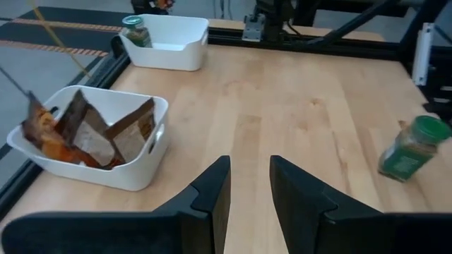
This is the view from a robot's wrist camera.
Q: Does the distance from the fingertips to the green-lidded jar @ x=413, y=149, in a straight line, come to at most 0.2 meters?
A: no
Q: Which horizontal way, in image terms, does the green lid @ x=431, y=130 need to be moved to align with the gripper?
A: left
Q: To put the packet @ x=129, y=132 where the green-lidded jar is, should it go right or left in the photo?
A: right
